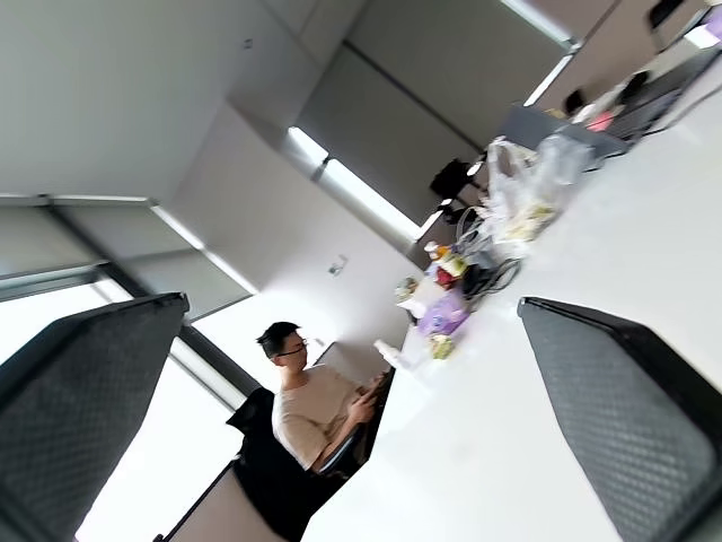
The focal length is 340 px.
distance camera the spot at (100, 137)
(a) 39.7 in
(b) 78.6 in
(b)
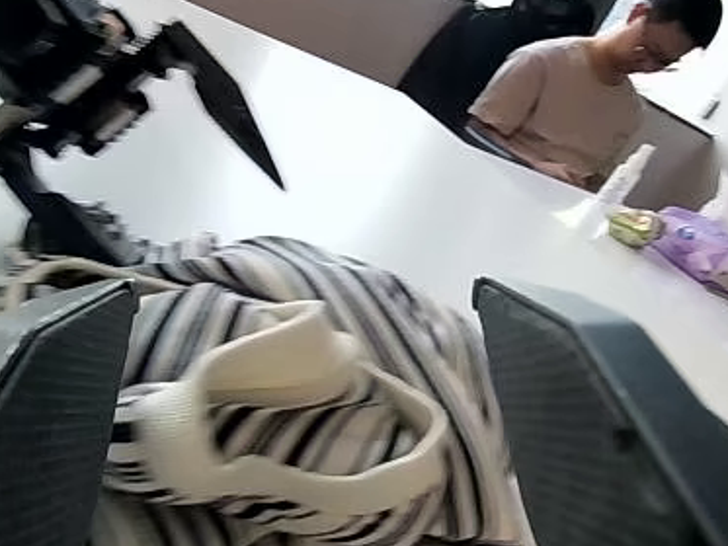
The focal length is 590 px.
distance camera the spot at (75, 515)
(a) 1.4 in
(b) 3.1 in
(b)
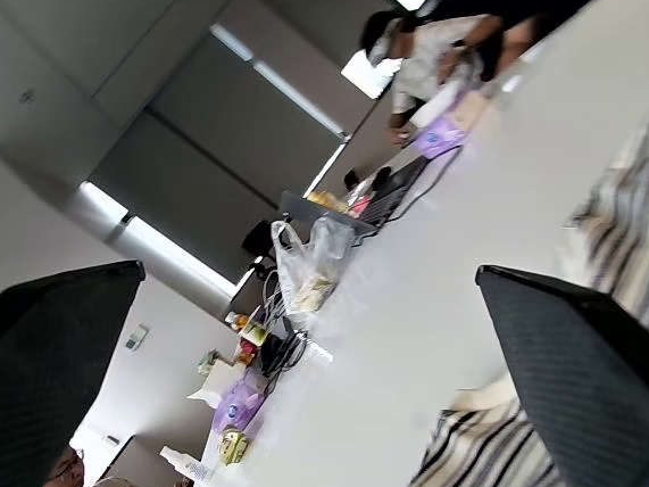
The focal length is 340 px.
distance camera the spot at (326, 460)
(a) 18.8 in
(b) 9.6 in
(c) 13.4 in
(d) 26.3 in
(c)
